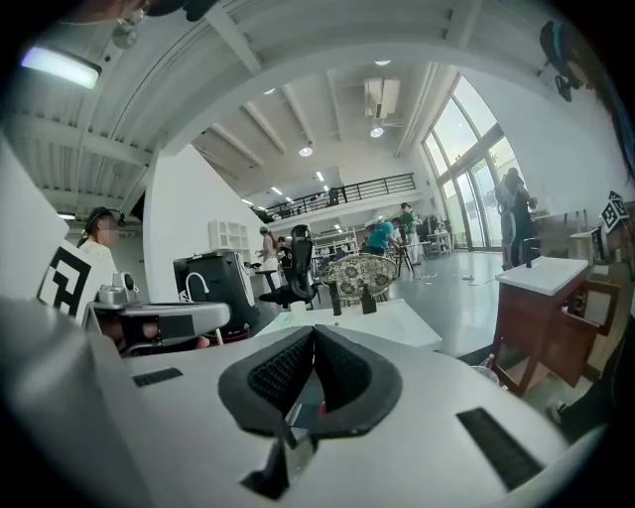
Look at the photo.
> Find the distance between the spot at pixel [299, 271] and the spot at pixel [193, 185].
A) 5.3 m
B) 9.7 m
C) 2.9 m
C
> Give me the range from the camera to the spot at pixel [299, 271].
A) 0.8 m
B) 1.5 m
B
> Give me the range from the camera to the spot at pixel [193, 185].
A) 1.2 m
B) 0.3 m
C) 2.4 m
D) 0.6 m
C
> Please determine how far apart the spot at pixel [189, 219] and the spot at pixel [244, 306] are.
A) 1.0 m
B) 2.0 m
B
